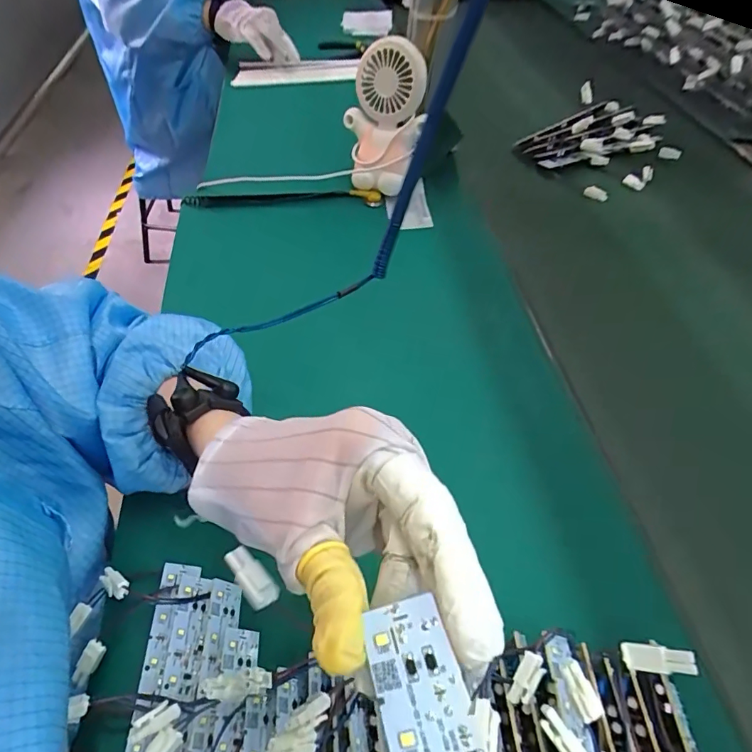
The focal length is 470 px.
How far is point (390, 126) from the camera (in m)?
0.484
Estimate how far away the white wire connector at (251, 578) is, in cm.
18.7
